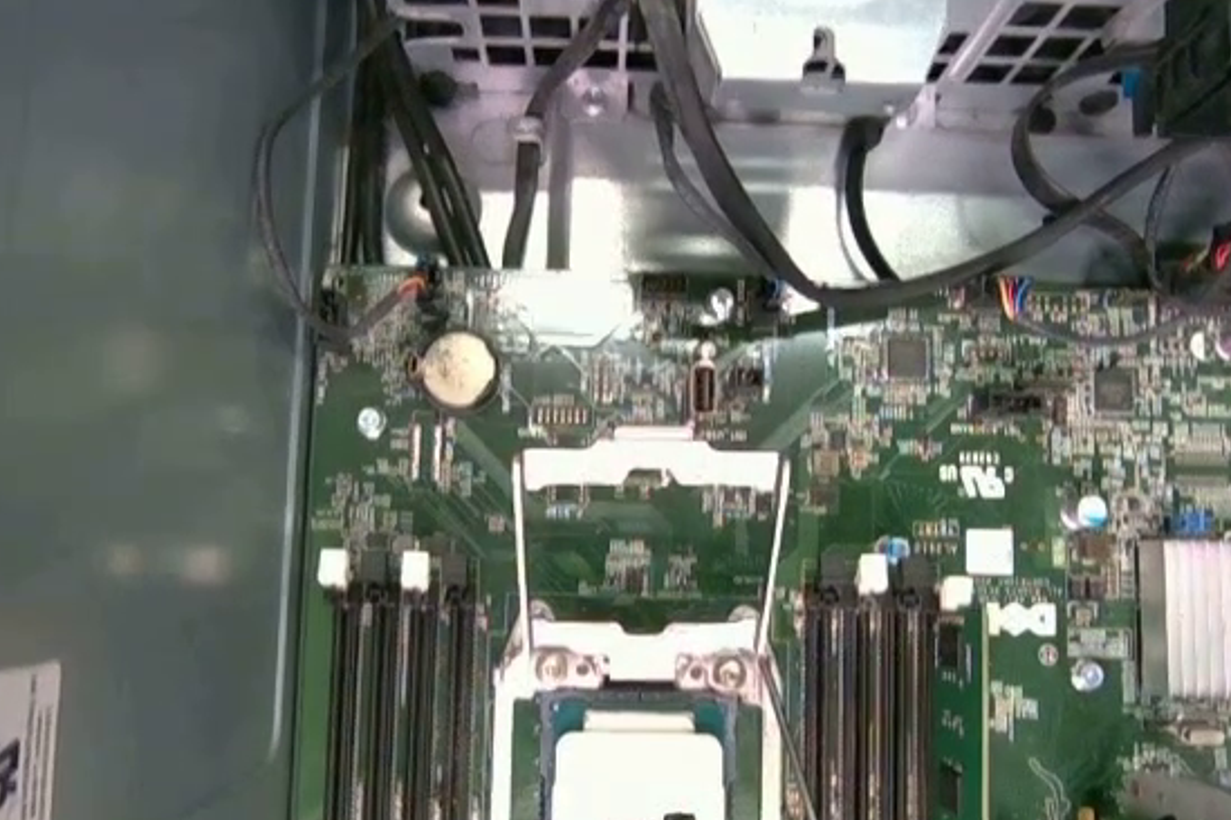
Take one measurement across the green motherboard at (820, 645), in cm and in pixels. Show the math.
Real size ≈ 22.7 cm
Endpoints: (301, 625), (1143, 659)
Size in the image = √((1143 − 301)² + (659 − 625)²) = 843 px
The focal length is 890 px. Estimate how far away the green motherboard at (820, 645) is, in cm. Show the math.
Distance = focal length × real size / size in the image = 890 × 22.7 / 843 = 24.0 cm
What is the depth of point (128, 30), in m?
0.151
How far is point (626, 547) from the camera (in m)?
0.240
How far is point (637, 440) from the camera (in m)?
0.237
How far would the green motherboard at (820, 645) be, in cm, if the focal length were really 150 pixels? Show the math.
Distance = focal length × real size / size in the image = 150 × 22.7 / 843 = 4.0 cm
